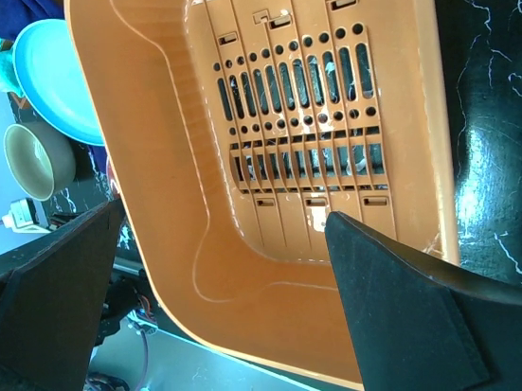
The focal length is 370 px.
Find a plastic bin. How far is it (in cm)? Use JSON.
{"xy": [263, 73], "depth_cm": 39.0}
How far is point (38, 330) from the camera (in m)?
0.086
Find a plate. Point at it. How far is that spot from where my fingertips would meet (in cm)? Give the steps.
Where the fingertips would meet: pixel (218, 216), depth ≈ 14.9 cm
Plate: pixel (46, 66), depth ≈ 53.1 cm
Ahead = object depth - fingertip depth = 53.1 - 14.9 = 38.2 cm
Right of the fingertips ≈ -25.1 cm
Down from the fingertips ≈ -16.5 cm
Straight-line distance = sqrt(ahead^2 + right^2 + down^2) = sqrt(38.2^2 + (-25.1)^2 + (-16.5)^2) = 48.6 cm
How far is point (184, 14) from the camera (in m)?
0.405
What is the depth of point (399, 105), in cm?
33.2
